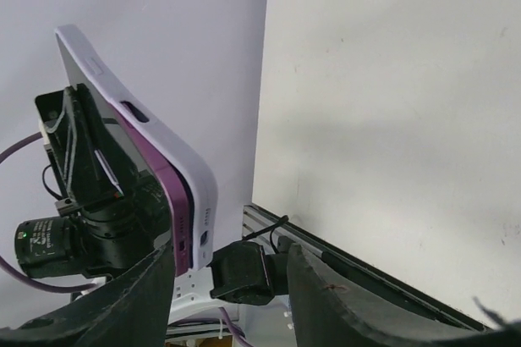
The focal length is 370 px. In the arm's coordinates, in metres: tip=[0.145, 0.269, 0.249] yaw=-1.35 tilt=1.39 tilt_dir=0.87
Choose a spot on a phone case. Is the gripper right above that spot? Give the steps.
Phone case: pixel (130, 110)
Spot straight below the gripper: right of the picture
Offset right in the picture ≈ -0.028 m
Offset up in the picture ≈ 0.063 m
Picture right, in the arm's axes = (cos(yaw), sin(yaw)) = (cos(-1.35), sin(-1.35)) = (0.219, -0.976)
Picture up, in the arm's axes = (-sin(yaw), cos(yaw)) = (0.976, 0.219)
Move = offset right · picture right + offset up · picture up = -0.028 · (0.219, -0.976) + 0.063 · (0.976, 0.219) = (0.055, 0.041) m
Target = tip + move = (0.145, 0.269) + (0.055, 0.041) = (0.200, 0.310) m
Distance to move = √(0.055² + 0.041²) = 0.069 m
Lined up (within 0.02 m)? 0.069 ≥ 0.02, so no
